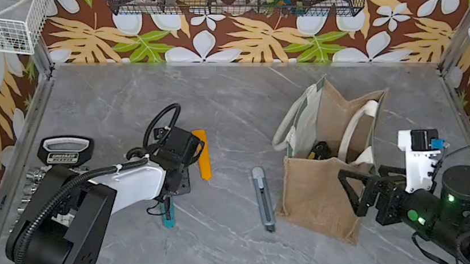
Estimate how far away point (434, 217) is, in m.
0.57
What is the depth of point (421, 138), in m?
0.59
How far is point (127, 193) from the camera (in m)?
0.59
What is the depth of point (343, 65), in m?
1.24
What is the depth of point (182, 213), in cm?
93.6
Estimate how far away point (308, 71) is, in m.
1.22
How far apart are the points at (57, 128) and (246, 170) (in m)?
0.51
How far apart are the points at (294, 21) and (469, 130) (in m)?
0.56
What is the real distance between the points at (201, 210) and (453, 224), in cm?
55.1
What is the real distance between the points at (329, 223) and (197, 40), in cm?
61.4
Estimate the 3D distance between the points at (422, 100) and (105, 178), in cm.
92.5
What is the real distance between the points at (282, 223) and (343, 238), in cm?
13.2
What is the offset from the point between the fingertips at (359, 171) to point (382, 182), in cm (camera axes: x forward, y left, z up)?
-9.9, -0.1, 0.1
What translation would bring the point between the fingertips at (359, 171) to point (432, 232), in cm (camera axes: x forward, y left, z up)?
-13.7, -5.4, -6.1
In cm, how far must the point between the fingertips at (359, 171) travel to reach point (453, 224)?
19.3
